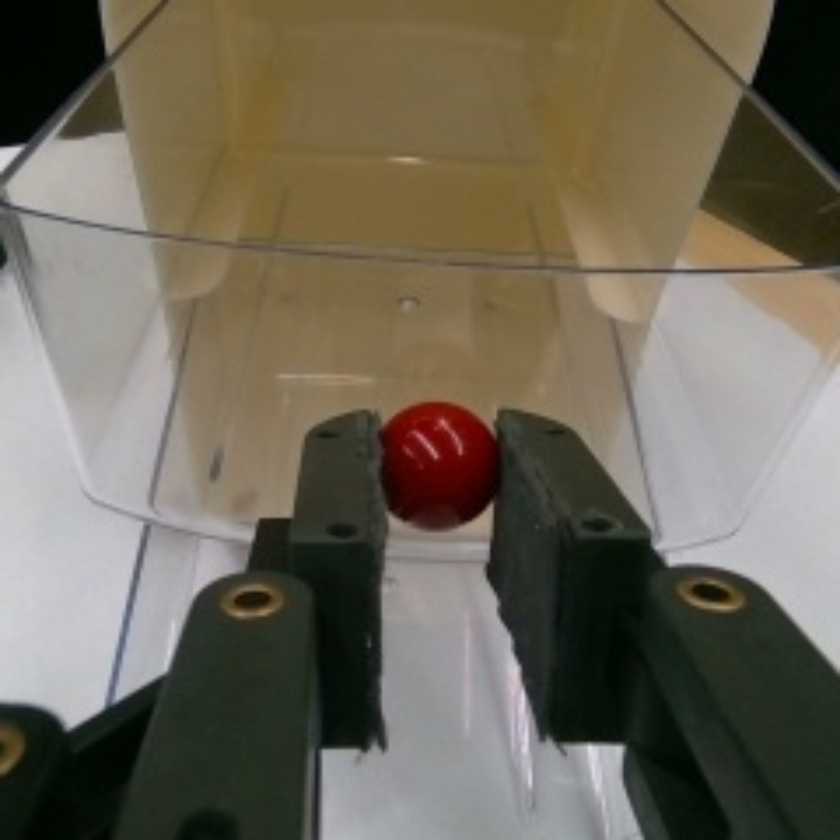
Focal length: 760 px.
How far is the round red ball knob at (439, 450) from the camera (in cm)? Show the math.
True size ≈ 1.8 cm
Edge pixels: (439, 404), (439, 530)
Apparent size = 530 − 404 = 126 px
Depth = focal length × true size / apparent size = 760 × 1.8 / 126 = 10.9 cm
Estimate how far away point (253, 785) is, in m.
0.049
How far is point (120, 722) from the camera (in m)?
0.063
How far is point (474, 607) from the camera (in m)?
0.253
